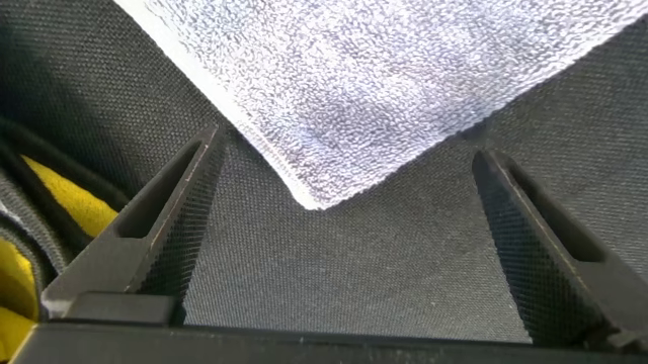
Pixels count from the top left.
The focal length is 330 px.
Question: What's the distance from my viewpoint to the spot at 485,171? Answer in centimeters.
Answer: about 10.9 cm

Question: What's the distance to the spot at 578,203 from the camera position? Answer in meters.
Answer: about 0.133 m

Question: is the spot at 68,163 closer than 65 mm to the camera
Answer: no

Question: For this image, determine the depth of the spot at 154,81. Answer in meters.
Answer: about 0.122 m

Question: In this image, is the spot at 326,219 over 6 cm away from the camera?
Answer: yes

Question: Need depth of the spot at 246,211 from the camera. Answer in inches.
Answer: about 5.8 in

